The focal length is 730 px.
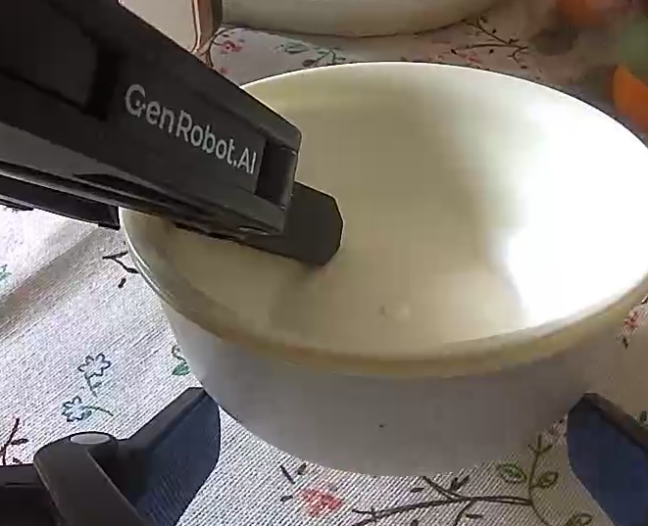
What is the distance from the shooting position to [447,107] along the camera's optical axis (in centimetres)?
16.4

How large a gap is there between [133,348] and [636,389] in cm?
14.4

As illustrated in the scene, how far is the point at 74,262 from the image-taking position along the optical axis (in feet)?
0.74

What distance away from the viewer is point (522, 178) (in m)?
0.16

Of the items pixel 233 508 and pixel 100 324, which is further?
pixel 100 324

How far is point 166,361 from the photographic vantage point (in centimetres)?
20.3

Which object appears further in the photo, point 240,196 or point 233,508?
point 233,508

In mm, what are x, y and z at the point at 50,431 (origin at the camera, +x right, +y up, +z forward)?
(-76, -47, 188)

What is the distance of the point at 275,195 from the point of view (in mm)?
127

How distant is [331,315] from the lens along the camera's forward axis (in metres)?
0.15

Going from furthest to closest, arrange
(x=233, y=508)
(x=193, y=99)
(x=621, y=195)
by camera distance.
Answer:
(x=233, y=508)
(x=621, y=195)
(x=193, y=99)

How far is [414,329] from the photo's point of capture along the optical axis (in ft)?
0.48

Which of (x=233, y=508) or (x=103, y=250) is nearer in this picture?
(x=233, y=508)

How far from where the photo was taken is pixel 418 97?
165 mm

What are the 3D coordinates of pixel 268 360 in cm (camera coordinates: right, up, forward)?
(-0.8, -1.4, 10.7)

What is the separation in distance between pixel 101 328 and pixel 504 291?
0.398ft

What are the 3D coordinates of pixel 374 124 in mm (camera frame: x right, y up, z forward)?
(12, 32, 166)

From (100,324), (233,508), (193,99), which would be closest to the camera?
(193,99)

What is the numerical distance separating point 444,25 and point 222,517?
23.3cm

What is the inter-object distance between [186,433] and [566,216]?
88 millimetres

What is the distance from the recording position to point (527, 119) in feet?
0.52

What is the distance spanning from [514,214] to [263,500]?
3.64 inches

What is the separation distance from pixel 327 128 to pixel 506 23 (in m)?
0.19
